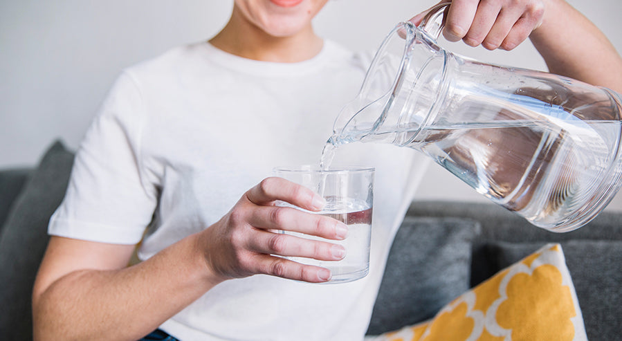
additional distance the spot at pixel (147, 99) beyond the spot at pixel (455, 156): 167 mm
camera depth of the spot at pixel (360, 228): 555 mm
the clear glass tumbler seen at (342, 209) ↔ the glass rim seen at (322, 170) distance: 36 mm
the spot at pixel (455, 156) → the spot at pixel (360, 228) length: 106 mm
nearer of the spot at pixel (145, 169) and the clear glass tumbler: the clear glass tumbler
